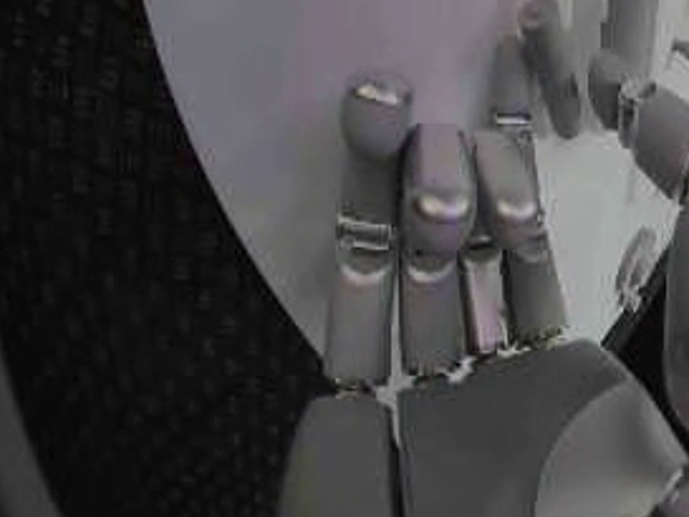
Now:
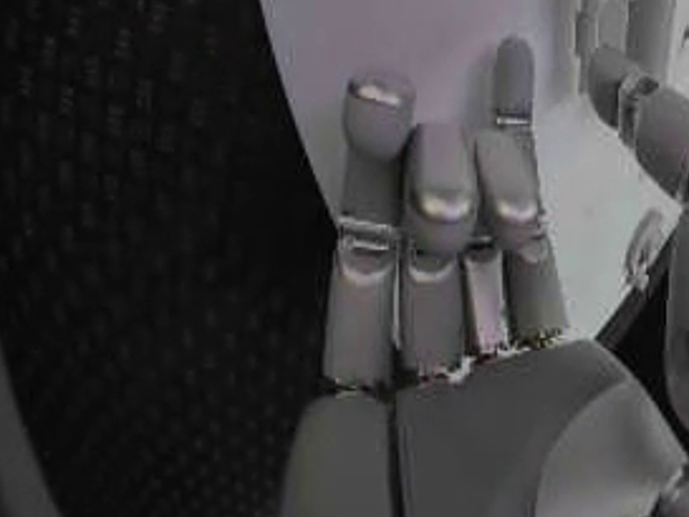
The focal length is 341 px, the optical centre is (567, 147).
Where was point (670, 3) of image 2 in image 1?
[655, 20]
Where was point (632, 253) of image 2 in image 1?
[625, 270]
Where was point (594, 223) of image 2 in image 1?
[582, 246]
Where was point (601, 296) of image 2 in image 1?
[594, 314]
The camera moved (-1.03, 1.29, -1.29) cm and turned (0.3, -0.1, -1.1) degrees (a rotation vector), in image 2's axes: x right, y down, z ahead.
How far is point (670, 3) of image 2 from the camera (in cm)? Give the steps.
Same point in image 1: (655, 20)
Lens distortion: too large to triangulate
Depth ≈ 16.2 cm
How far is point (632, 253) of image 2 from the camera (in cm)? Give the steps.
Same point in image 1: (625, 270)
Lens distortion: too large to triangulate
Depth ≈ 33.4 cm
